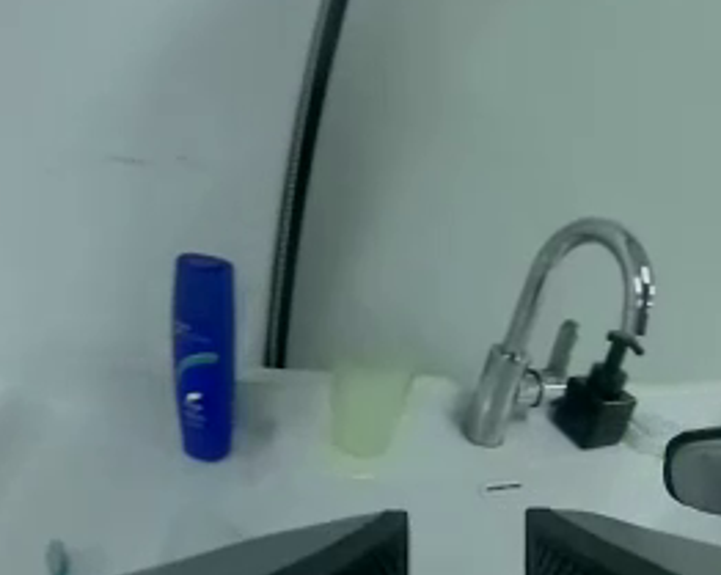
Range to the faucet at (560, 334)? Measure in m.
0.427 metres
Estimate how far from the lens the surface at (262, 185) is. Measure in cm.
39.0 centimetres
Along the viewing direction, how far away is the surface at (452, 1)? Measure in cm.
48.3 centimetres
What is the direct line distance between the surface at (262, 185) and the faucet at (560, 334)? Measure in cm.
34.9 centimetres
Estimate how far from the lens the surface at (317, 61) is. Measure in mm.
486 millimetres
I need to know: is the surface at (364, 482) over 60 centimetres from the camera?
no
